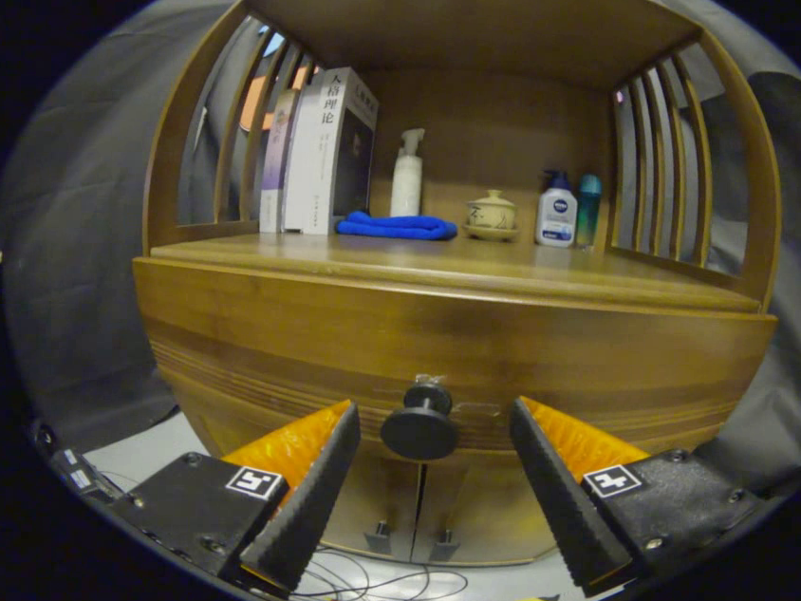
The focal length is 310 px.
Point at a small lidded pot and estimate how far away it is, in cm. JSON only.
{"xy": [491, 214], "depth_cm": 40.9}
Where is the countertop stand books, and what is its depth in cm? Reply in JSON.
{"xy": [322, 154], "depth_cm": 32.2}
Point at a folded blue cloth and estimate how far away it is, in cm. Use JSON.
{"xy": [397, 226], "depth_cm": 35.8}
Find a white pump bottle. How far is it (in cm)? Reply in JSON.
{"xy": [407, 175], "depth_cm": 43.4}
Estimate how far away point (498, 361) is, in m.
0.16
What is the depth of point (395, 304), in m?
0.16
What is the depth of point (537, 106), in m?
0.42
